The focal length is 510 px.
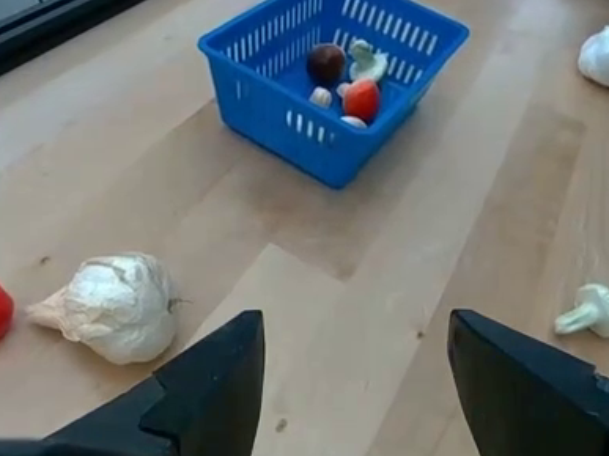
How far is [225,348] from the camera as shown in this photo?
0.085 m

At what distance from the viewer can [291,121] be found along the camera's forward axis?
0.932 ft

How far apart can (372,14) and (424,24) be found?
0.129 ft

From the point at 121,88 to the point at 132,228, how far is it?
0.118 m

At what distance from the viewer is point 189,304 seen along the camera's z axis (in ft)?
0.799

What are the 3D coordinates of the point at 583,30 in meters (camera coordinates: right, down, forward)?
(0.274, -0.194, 0.505)

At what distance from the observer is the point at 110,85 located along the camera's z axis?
337 mm

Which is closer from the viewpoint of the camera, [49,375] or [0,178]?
[49,375]

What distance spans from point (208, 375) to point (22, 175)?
250 mm

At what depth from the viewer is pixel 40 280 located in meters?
0.239

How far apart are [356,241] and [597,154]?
219 mm

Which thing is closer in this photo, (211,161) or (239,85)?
(239,85)

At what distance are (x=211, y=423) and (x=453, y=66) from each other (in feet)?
1.348

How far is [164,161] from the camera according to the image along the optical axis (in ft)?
0.987

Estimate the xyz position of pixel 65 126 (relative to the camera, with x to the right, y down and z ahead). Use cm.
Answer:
(-14.2, -6.0, 30.6)

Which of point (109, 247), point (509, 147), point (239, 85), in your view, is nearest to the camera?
point (109, 247)

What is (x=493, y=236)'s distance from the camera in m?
0.306

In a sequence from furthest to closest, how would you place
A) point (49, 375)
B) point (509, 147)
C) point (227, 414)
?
point (509, 147)
point (49, 375)
point (227, 414)

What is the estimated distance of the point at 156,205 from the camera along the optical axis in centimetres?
27.9

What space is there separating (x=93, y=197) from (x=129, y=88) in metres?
0.097

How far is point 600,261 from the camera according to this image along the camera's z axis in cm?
30.7

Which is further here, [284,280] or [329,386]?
[284,280]

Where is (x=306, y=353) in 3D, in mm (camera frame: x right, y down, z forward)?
(1, 59, 237)
